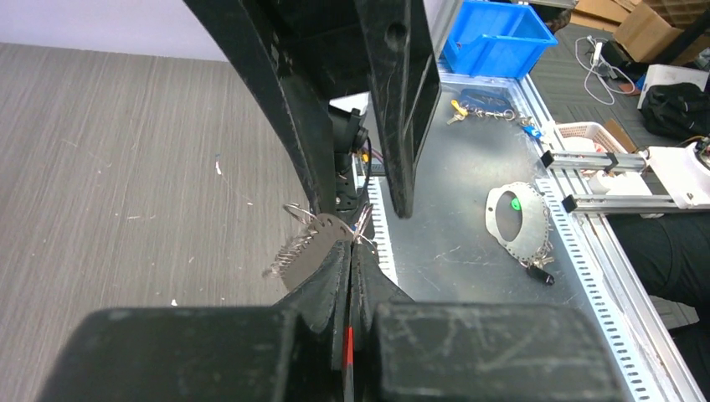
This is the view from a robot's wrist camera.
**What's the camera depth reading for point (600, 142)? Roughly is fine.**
Around 63 inches.

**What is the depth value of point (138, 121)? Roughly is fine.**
That's 25 inches.

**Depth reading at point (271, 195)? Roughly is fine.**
I'd estimate 24 inches.

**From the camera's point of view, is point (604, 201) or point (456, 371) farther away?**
Point (604, 201), it's more distant.

